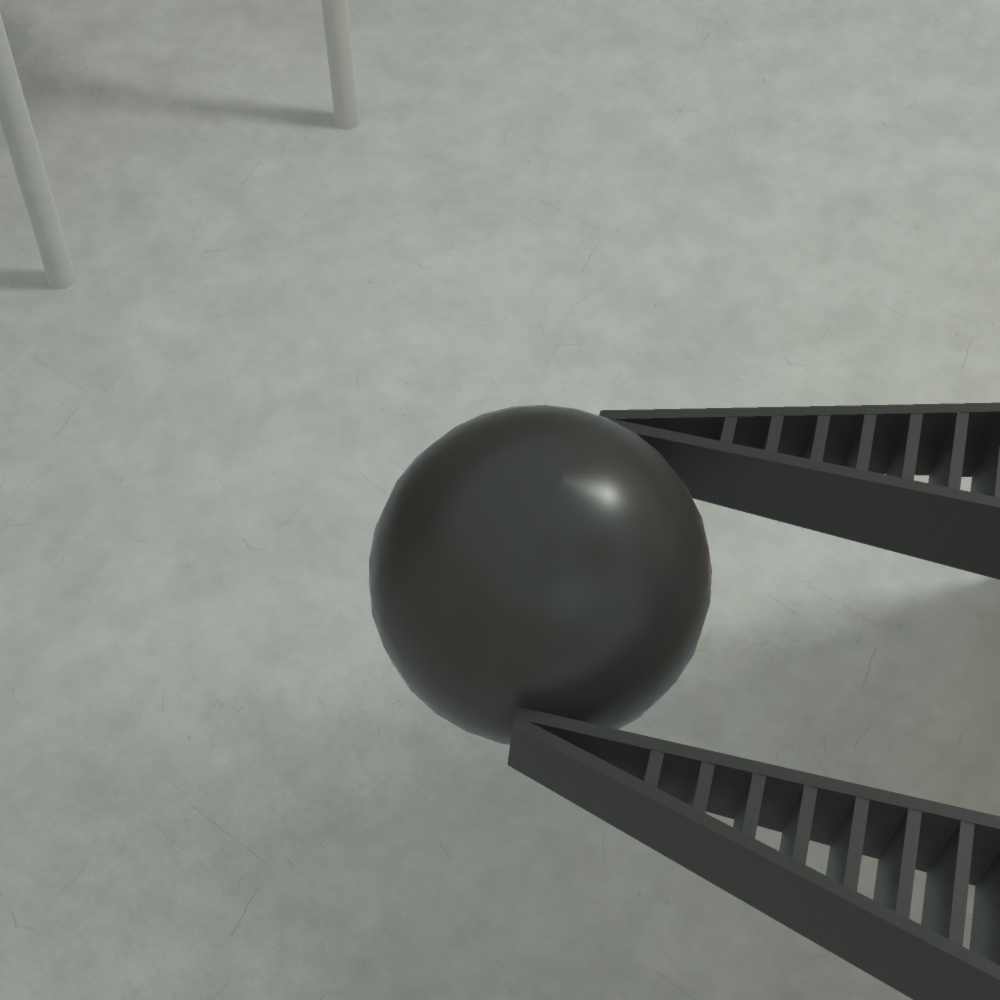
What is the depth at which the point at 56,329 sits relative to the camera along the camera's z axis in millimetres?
1747

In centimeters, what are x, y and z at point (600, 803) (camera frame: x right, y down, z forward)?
(1.8, 5.5, 31.2)

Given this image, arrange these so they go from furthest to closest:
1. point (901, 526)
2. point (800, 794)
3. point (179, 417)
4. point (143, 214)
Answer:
1. point (143, 214)
2. point (179, 417)
3. point (901, 526)
4. point (800, 794)

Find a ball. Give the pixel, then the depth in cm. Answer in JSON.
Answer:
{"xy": [539, 571], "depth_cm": 30.3}

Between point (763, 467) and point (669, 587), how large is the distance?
0.151ft

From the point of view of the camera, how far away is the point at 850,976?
1.29m

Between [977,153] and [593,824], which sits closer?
[593,824]

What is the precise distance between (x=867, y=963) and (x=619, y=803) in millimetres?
51

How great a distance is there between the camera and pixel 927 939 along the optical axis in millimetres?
286

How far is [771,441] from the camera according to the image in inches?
13.65

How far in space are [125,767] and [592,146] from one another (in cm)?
88.9

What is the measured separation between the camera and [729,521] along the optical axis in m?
1.57

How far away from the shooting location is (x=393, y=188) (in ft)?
6.15

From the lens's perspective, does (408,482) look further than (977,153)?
No

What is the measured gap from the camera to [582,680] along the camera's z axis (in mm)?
309

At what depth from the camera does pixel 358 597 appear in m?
1.53

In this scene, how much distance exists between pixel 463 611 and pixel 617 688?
0.03 metres

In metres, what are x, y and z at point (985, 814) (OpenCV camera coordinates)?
(0.084, 0.055, 0.299)
